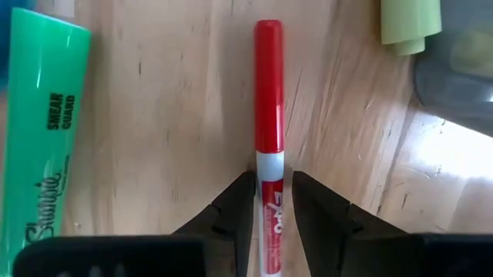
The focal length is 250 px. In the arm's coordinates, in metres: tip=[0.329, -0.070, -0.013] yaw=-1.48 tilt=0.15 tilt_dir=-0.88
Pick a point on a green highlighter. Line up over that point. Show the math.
Green highlighter: at (38, 138)
Where the gripper would land: (275, 181)
Offset right in the image: about -0.078 m
Offset up in the image: about 0.027 m
Image right, in the arm's axes = (cos(yaw), sin(yaw)) = (cos(-1.48), sin(-1.48)) = (0.091, -0.996)
Image up, in the arm's axes = (-sin(yaw), cos(yaw)) = (0.996, 0.091)
Move = offset right * image right + offset up * image up = -0.078 * (0.091, -0.996) + 0.027 * (0.996, 0.091) = (0.020, 0.080) m
New position = tip + move = (0.329, -0.070) + (0.020, 0.080) = (0.349, 0.010) m
Distance to move = sqrt(0.020^2 + 0.080^2) = 0.082 m
Already lined up (within 0.02 m)? 0.082 >= 0.02, so no
